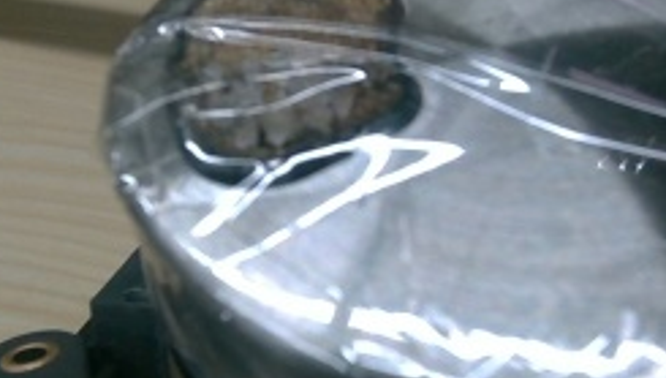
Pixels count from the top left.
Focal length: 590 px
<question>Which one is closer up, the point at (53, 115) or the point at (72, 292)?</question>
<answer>the point at (72, 292)</answer>
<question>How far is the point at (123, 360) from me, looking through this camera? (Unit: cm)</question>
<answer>About 8.2 centimetres.</answer>
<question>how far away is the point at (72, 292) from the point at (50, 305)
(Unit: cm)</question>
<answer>roughly 0.7 centimetres</answer>
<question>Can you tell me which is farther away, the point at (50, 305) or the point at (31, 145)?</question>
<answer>The point at (31, 145), by depth.</answer>
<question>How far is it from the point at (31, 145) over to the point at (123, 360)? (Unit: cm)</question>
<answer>I'd say 16.4 centimetres.</answer>
